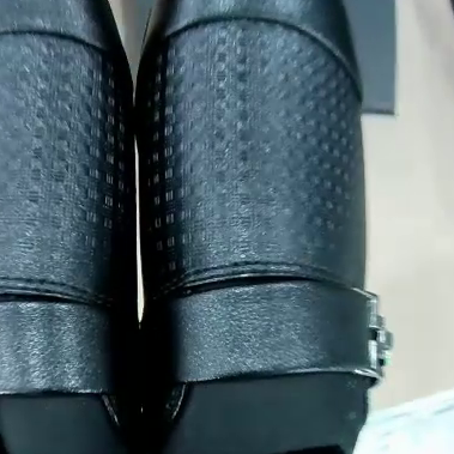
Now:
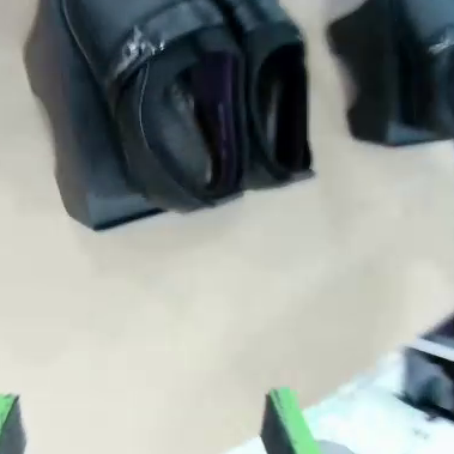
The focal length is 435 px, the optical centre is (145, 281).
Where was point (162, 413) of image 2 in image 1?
hidden
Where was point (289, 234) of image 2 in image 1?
[386, 197]
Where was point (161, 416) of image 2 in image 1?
hidden
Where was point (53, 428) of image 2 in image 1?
hidden
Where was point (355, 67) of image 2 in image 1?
out of view
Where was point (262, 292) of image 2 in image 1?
hidden
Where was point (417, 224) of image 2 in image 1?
out of view
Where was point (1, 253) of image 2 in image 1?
hidden
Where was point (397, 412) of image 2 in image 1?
out of view
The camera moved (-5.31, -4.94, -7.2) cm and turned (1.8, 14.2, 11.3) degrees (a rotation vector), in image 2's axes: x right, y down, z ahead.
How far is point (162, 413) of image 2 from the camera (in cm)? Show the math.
Match in image 1: hidden, so can't triangulate
Depth by eye ≈ 46.4 cm
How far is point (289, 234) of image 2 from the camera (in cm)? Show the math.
Match in image 1: (386, 197)
Lens distortion: too large to triangulate
Depth by eye ≈ 49.8 cm
